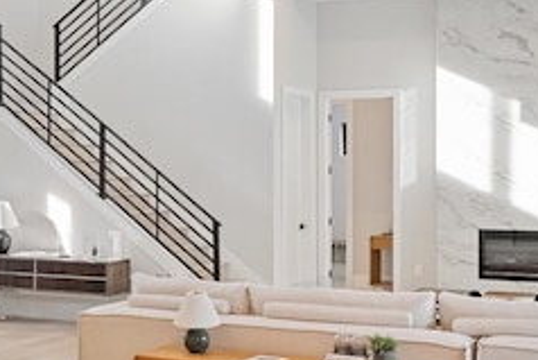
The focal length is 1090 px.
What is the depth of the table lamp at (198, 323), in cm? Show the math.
Endpoints: (198, 291), (198, 355)
Real span: about 38.1 cm
Span in pixels = 355 - 291 = 64 px
Distance from the camera = focal length * real span / span in pixels = 1090 * 38.1 / 64 = 648.9 cm
